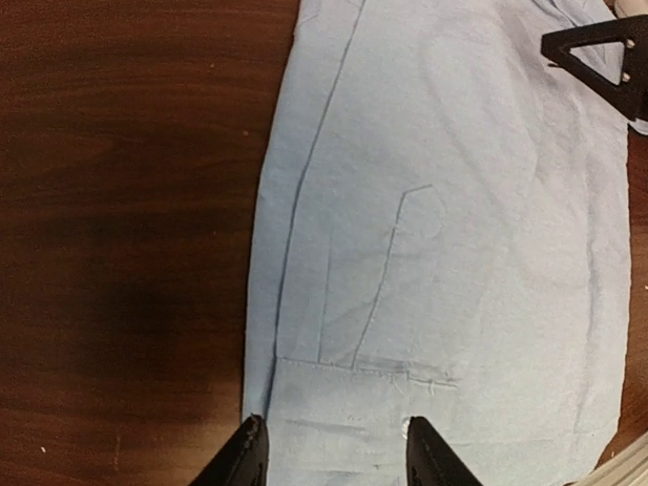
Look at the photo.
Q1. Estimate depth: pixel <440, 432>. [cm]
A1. 18.6 cm.

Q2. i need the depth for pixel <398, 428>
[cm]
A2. 17.9 cm.

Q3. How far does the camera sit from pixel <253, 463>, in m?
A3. 0.077 m.

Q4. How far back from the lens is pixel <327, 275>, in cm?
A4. 17.9 cm.

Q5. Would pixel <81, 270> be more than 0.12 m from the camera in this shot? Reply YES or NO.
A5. YES.

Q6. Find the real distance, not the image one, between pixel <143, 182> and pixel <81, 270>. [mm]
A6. 57 mm.

